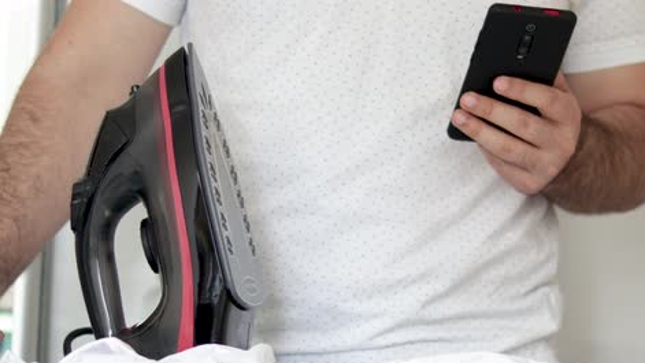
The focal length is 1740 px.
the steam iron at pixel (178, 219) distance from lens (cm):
155.3
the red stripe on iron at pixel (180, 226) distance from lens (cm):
155.1
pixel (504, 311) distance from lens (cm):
179.8
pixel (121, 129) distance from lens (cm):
159.7
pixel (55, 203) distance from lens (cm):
179.8
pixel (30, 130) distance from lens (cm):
180.4
